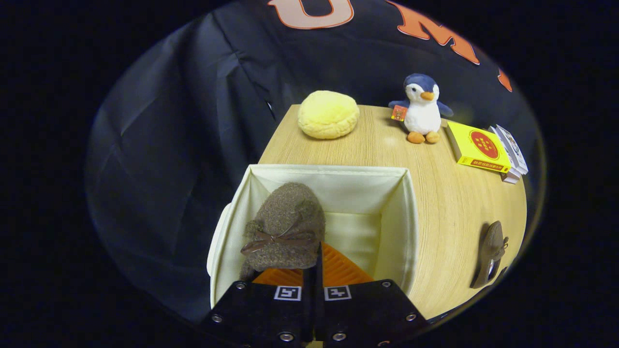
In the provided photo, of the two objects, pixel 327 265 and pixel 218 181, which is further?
pixel 218 181

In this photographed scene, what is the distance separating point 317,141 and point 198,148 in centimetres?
48.2

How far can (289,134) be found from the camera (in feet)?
1.523

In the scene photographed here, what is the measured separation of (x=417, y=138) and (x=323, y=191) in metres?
0.341

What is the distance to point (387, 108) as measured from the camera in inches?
18.72

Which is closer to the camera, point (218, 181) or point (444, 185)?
point (444, 185)

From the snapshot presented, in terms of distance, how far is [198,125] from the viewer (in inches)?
18.99

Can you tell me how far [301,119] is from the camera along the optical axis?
0.377 m

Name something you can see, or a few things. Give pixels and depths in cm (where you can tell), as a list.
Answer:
- yellow plush cushion [328,115]: 34.8 cm
- storage box [391,232]
- wooden table [450,212]
- toy penguin [421,108]: 30.5 cm

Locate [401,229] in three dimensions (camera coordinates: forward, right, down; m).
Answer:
(0.148, 0.095, 0.061)

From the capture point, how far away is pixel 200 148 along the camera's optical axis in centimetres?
51.7

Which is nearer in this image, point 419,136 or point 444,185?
point 444,185

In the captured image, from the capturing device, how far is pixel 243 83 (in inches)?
21.54

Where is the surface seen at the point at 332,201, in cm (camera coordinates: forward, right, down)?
(24.1, 2.9, 3.7)

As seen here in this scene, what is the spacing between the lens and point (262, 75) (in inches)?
21.95

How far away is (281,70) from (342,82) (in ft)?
0.978

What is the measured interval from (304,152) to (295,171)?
0.240m

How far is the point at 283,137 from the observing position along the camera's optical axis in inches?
18.19
